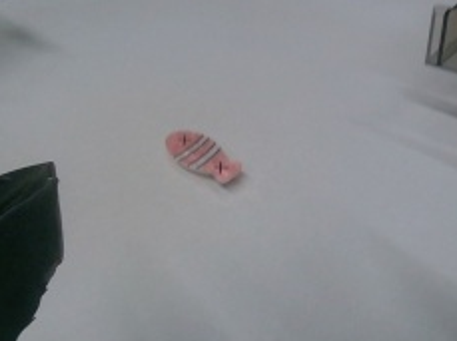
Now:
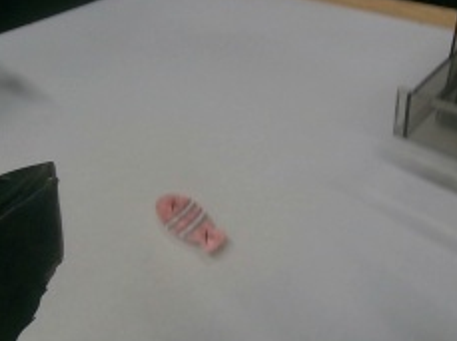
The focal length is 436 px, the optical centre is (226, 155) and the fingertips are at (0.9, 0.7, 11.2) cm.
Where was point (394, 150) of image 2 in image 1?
[422, 91]
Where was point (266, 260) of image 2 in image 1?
[285, 190]
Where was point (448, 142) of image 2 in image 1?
out of view
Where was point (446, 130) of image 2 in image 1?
out of view
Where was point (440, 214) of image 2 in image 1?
out of view
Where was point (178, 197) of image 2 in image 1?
[190, 133]
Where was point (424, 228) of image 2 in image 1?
out of view
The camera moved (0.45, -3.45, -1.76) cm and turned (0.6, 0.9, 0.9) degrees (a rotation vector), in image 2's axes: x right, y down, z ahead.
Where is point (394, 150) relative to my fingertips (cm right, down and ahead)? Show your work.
Same point in image 1: (422, 91)
Lens distortion: small
With the camera's turn undone = (422, 91) rotated by (-0.6, -0.9, -0.9) degrees = (413, 93)
Parallax in y = 93 − 150 = -57 px
Pixels from centre = 93 − 155 = -62 px
Depth = (focal length × move down − pixels from centre × move ahead) ÷ parallax = (436 × (-3.45) − (-62) × (-1.76)) ÷ (-57) = (-1504.2 − 109.12) ÷ (-57) = -1613.32 ÷ (-57) = 28.3 cm
Right of the camera = (x − centre x) × depth ÷ focal length = (394 − 226) × 28.3 ÷ 436 = 10.9 cm
Down from the camera = (y − centre y) × depth ÷ focal length = (150 − 155) × 28.3 ÷ 436 = -0.3 cm
Offset = (right, down, depth) − fingertips = (10.9, -0.3, 28.3) − (0.9, 0.7, 11.2) = (10.0, -1.0, 17.1) cm
If I closed now, would that point be between the fingertips? no
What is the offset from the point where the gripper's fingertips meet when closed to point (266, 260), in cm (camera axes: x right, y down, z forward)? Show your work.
Same point in image 1: (285, 190)
Lens distortion: small
With the camera's turn undone = (285, 190) rotated by (-0.6, -0.9, -0.9) degrees = (279, 194)
Parallax in y = 194 − 260 = -66 px
Pixels from centre = 194 − 155 = 39 px
Depth = (focal length × move down − pixels from centre × move ahead) ÷ parallax = (436 × (-3.45) − 39 × (-1.76)) ÷ (-66) = (-1504.2 − (-68.64)) ÷ (-66) = -1435.56 ÷ (-66) = 21.8 cm
Right of the camera = (x − centre x) × depth ÷ focal length = (266 − 226) × 21.8 ÷ 436 = 2.0 cm
Down from the camera = (y − centre y) × depth ÷ focal length = (260 − 155) × 21.8 ÷ 436 = 5.2 cm
Offset = (right, down, depth) − fingertips = (2.0, 5.2, 21.8) − (0.9, 0.7, 11.2) = (1.1, 4.5, 10.6) cm
If I closed now, would that point be between the fingertips? no
